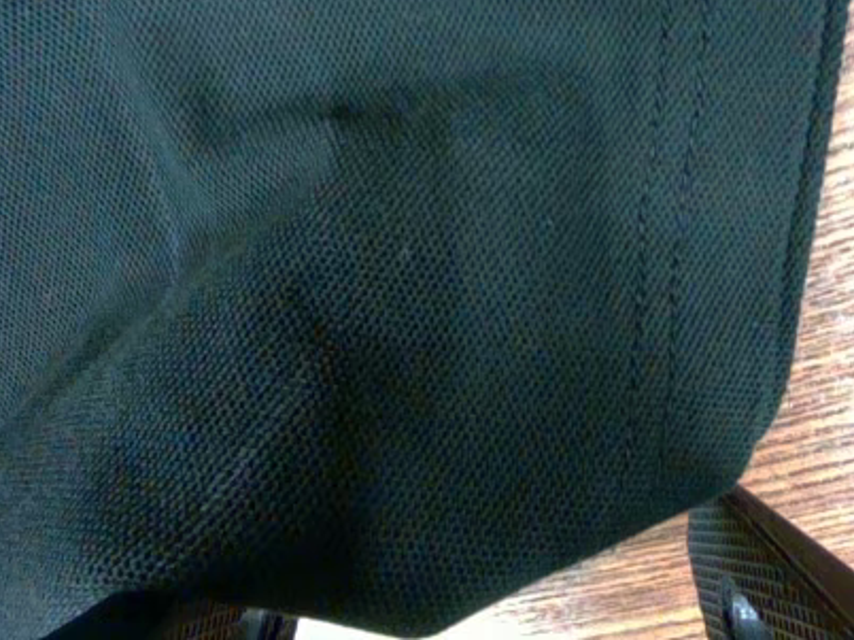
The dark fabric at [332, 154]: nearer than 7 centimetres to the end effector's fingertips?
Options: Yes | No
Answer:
Yes
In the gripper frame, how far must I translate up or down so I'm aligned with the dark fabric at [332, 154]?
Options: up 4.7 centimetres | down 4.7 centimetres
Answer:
up 4.7 centimetres
